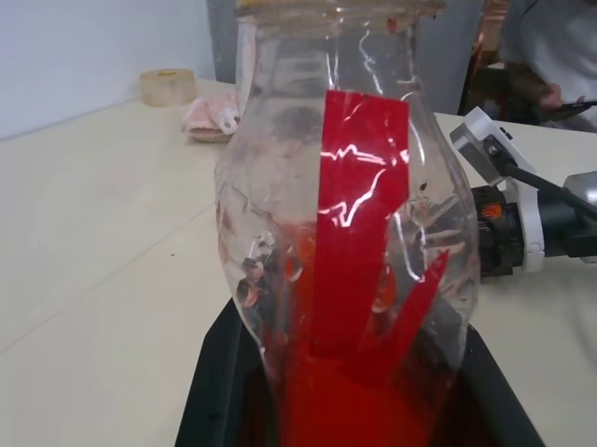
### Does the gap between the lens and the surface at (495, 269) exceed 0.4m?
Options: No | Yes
No

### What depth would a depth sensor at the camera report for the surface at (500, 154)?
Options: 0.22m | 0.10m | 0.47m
0.22m

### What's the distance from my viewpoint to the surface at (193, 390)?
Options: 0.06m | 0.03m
0.06m

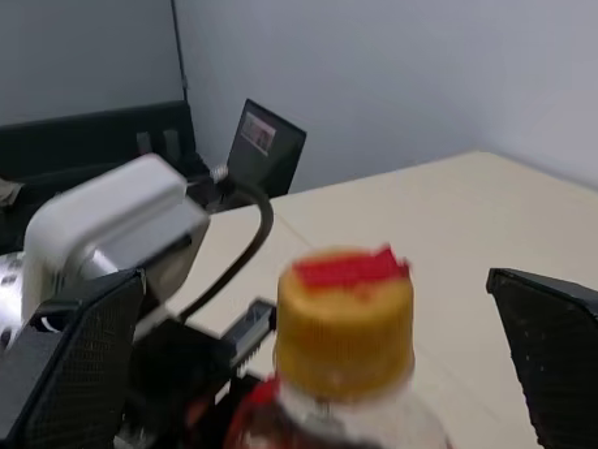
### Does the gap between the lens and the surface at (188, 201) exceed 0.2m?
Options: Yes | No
No

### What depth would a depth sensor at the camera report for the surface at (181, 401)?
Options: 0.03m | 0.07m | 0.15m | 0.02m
0.15m

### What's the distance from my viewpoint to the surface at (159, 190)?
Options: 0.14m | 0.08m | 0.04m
0.14m

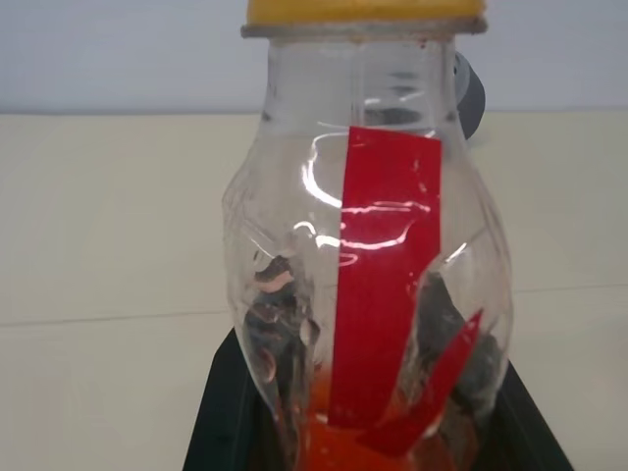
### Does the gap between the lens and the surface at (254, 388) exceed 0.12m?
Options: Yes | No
No

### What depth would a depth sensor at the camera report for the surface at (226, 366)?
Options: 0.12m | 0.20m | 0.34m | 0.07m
0.07m

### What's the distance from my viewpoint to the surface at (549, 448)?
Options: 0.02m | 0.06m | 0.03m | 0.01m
0.06m

